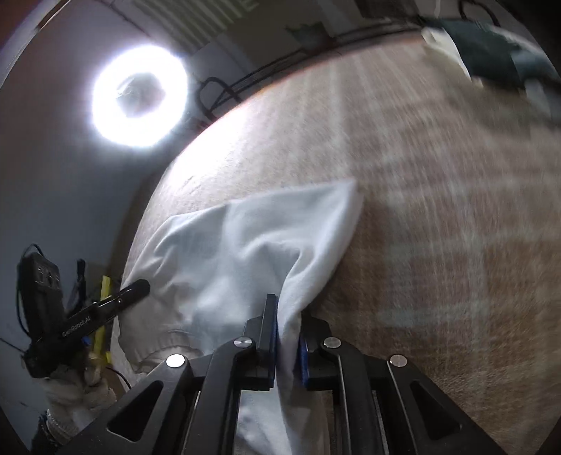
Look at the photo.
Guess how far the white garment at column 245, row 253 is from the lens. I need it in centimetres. 15.7 centimetres
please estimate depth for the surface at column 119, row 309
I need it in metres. 0.156 metres
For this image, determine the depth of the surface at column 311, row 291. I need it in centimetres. 10.5 centimetres
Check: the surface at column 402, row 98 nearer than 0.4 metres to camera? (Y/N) Y
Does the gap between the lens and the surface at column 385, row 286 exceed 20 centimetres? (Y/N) N
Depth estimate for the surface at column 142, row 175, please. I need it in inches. 87.6 inches
